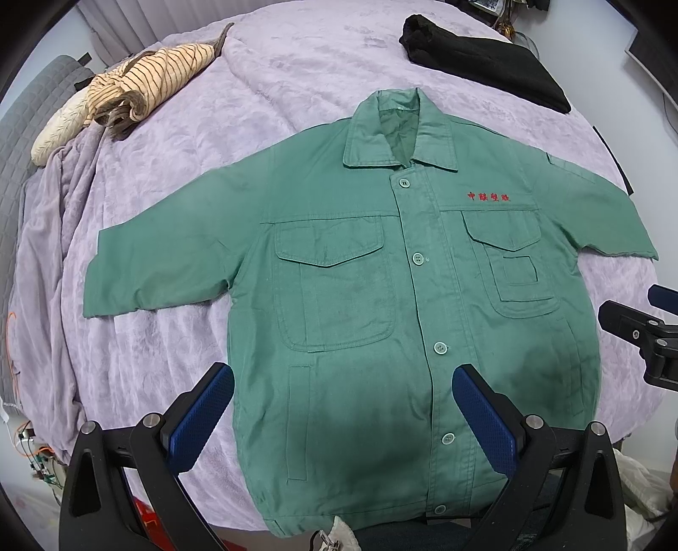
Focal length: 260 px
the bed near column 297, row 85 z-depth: 40cm
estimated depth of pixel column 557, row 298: 28cm
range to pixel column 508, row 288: 29cm
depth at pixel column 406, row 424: 24cm
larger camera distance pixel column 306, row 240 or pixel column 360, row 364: Pixel column 306, row 240
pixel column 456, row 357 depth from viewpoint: 26cm
